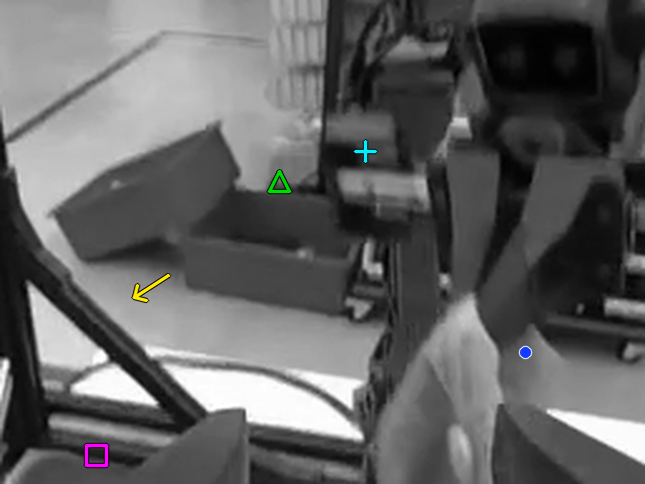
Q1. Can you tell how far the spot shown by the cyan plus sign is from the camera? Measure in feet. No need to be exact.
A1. It's 1 foot away.

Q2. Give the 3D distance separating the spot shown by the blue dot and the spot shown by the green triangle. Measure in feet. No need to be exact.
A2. Just about 10 feet.

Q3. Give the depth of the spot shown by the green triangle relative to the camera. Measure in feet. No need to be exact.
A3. 11 feet.

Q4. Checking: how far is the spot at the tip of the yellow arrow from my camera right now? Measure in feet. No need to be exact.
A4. 9 feet.

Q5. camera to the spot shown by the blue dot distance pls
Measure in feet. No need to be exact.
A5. Approximately 1 foot.

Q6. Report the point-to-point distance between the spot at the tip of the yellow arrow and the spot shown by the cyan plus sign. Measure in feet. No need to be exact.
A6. ~8 feet

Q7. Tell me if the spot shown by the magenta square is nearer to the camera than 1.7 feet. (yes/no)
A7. no

